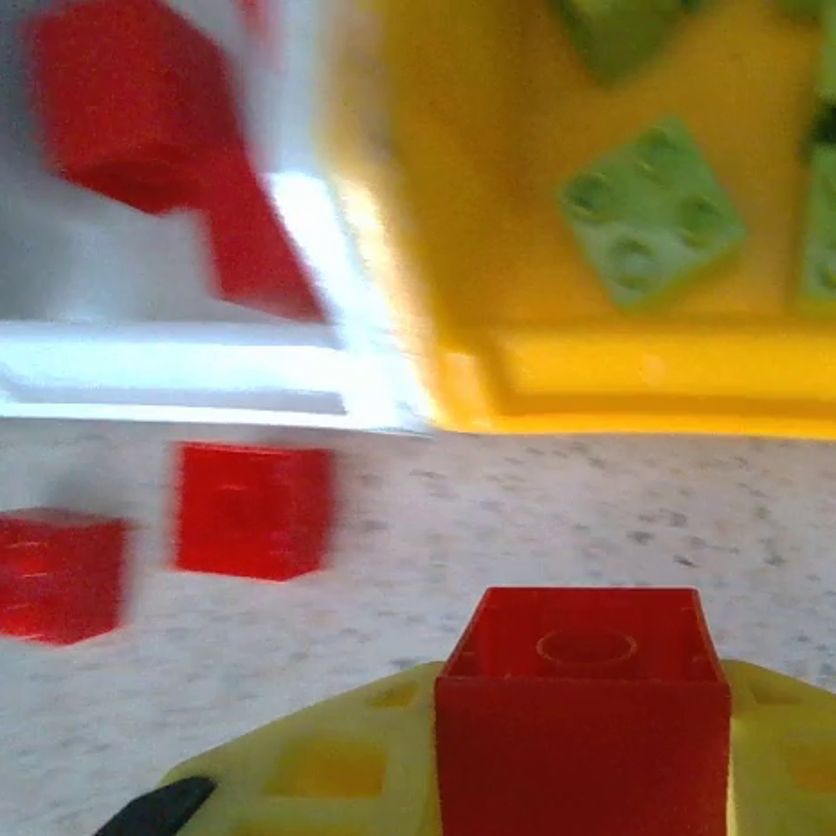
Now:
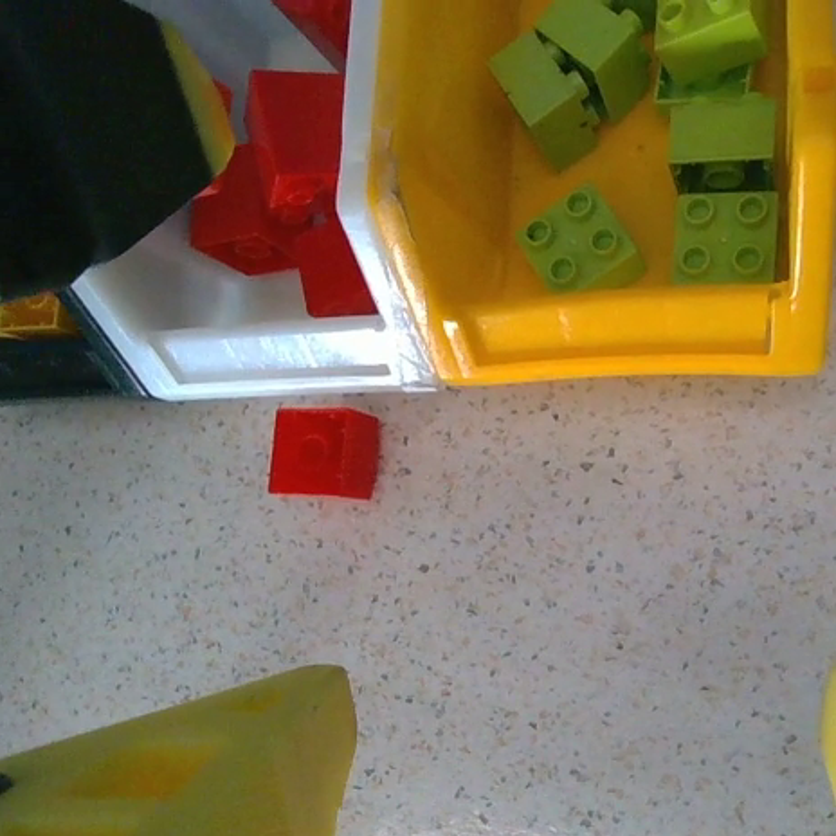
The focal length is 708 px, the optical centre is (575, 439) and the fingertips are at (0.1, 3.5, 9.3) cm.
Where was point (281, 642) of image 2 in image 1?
[201, 747]
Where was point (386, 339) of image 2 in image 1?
[346, 362]
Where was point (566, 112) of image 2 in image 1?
[645, 2]
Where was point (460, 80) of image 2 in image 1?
out of view
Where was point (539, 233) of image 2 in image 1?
[596, 197]
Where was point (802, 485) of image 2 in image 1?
out of view
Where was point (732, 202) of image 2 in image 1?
out of view
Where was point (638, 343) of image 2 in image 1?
[769, 400]
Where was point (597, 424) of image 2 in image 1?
[658, 478]
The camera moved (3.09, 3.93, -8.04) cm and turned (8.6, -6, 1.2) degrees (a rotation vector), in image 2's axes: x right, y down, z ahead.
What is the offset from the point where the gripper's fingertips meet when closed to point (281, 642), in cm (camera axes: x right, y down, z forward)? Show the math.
In image 1: (201, 747)
Lens distortion: small
Without the rotation = (201, 747) rotated by (-8.6, 6, -1.2) degrees = (274, 871)
Disparity in y = 871 − 642 = 229 px
Pixels from centre = 871 − 439 = 432 px
Depth = (focal length × move down − pixels from centre × move ahead) ÷ disparity = (708 × 3.93 − 432 × (-8.04)) ÷ 229 = (2782.44 − (-3473.28)) ÷ 229 = 6255.72 ÷ 229 = 27.3 cm
Right of the camera = (x − centre x) × depth ÷ focal length = (281 − 575) × 27.3 ÷ 708 = -11.3 cm
Down from the camera = (y − centre y) × depth ÷ focal length = (642 − 439) × 27.3 ÷ 708 = 7.8 cm
From the fingertips = (right, down, depth) − fingertips = (-11.3, 7.8, 27.3) − (0.1, 3.5, 9.3) = (-11.4, 4.3, 18.0) cm
Between the fingers? no
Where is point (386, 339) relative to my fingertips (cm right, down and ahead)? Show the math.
In image 1: (346, 362)
Lens distortion: small
Without the rotation = (346, 362) rotated by (-8.6, 6, -1.2) degrees = (426, 473)
Disparity in y = 473 − 339 = 134 px
Pixels from centre = 473 − 439 = 34 px
Depth = (focal length × move down − pixels from centre × move ahead) ÷ disparity = (708 × 3.93 − 34 × (-8.04)) ÷ 134 = (2782.44 − (-273.36)) ÷ 134 = 3055.8 ÷ 134 = 22.8 cm
Right of the camera = (x − centre x) × depth ÷ focal length = (386 − 575) × 22.8 ÷ 708 = -6.1 cm
Down from the camera = (y − centre y) × depth ÷ focal length = (339 − 439) × 22.8 ÷ 708 = -3.2 cm
From the fingertips = (right, down, depth) − fingertips = (-6.1, -3.2, 22.8) − (0.1, 3.5, 9.3) = (-6.2, -6.7, 13.5) cm
Between the fingers? no
